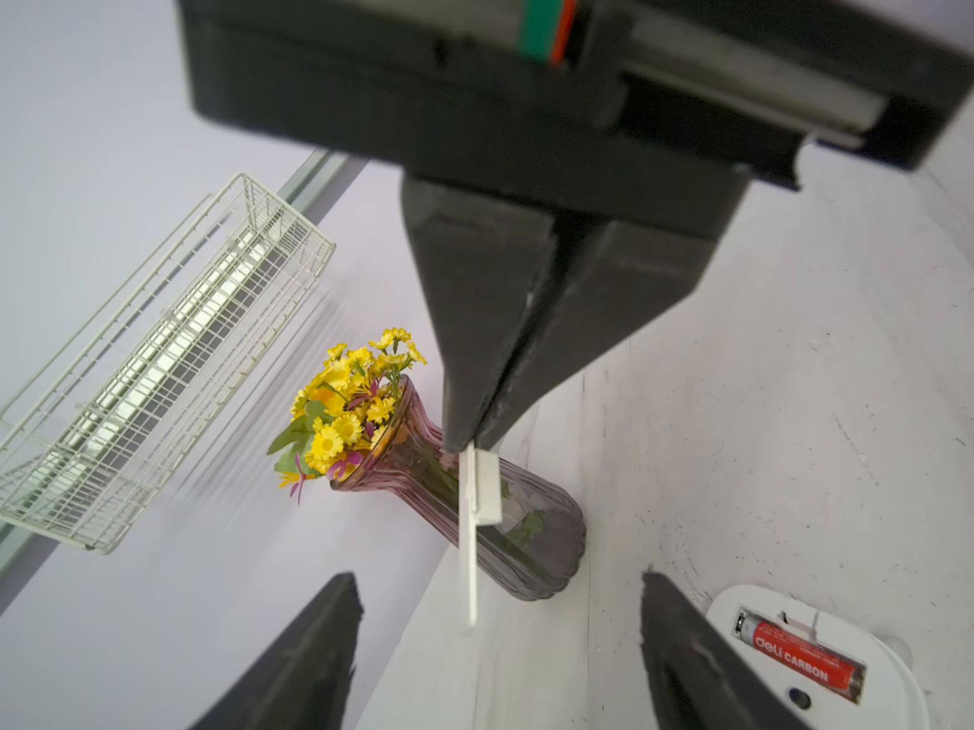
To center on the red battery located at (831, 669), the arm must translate right.
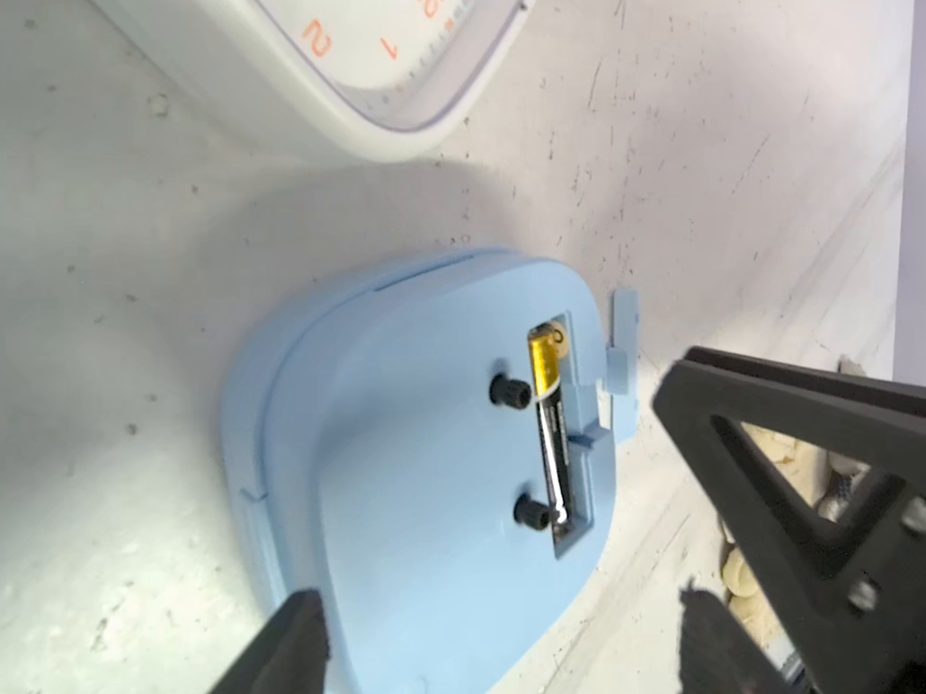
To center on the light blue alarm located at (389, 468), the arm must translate left.
